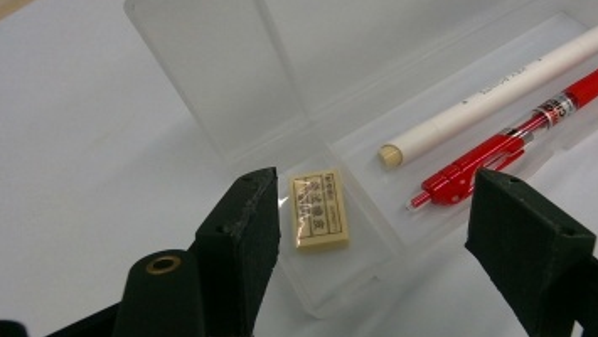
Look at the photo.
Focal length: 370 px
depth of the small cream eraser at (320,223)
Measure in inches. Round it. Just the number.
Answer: 6
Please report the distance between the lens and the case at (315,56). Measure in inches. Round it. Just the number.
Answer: 6
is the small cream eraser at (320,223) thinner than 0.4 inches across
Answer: No
